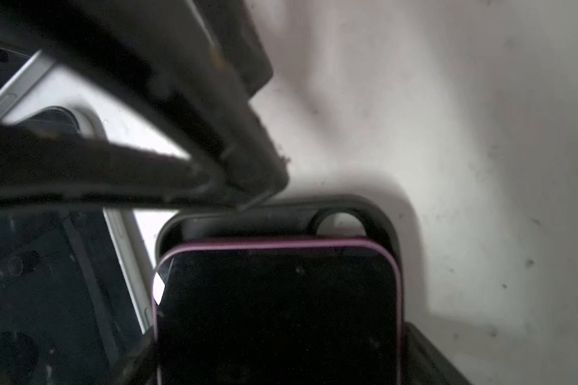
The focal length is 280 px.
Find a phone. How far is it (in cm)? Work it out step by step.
Pixel: (280, 315)
Edges: (155, 334), (402, 333)
Apparent size = sqrt((402 - 155)^2 + (334 - 333)^2) = 247 px
Actual size: about 7.2 cm
Depth = focal length * actual size / apparent size = 280 * 7.2 / 247 = 8.2 cm
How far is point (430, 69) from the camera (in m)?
0.092
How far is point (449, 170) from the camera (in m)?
0.094
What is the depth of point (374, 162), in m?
0.097
